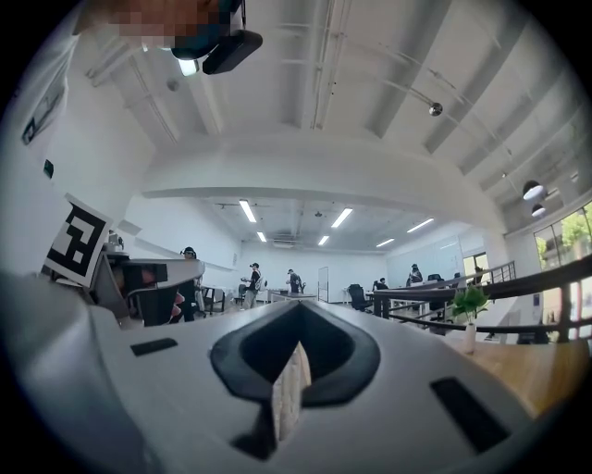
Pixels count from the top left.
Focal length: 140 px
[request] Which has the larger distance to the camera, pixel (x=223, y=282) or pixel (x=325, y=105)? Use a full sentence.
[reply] Of the two, pixel (x=223, y=282) and pixel (x=325, y=105), the farther is pixel (x=223, y=282).
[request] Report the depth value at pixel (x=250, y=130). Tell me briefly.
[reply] The image puts pixel (x=250, y=130) at a depth of 6.1 feet.
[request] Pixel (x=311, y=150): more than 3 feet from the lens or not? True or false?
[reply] true
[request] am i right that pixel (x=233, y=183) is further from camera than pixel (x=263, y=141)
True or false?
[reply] false
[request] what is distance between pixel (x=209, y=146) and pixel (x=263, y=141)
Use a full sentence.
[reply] Pixel (x=263, y=141) lies at a distance from pixel (x=209, y=146) of about 2.8 feet.
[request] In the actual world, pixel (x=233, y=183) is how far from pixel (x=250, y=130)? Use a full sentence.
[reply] Measured point to point, pixel (x=233, y=183) and pixel (x=250, y=130) are 3.6 feet apart.
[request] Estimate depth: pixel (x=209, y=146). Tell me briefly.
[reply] Pixel (x=209, y=146) lies at roughly 5.7 feet from the camera.
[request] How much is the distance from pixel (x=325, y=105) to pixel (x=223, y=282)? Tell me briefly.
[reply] The 3D distance between pixel (x=325, y=105) and pixel (x=223, y=282) comes to 18.7 feet.
